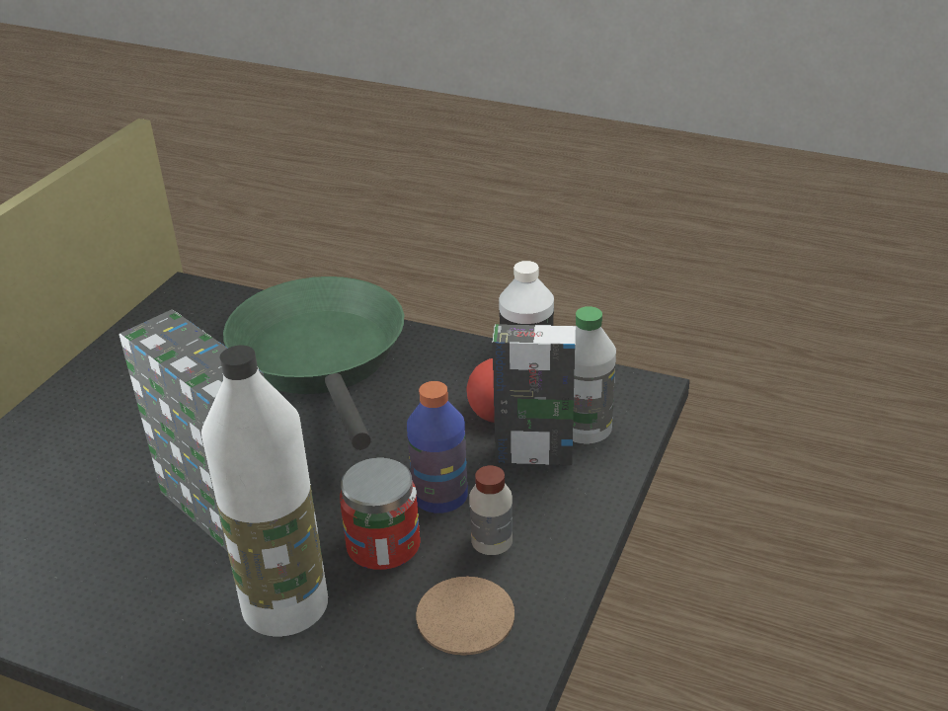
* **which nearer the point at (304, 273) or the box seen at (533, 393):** box seen at (533, 393)
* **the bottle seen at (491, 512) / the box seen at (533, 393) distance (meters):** 0.16
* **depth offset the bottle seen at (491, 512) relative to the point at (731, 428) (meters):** -1.66
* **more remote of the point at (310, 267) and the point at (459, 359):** point at (310, 267)
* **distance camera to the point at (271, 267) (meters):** 3.52
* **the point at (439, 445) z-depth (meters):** 1.17
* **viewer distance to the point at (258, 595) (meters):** 1.06
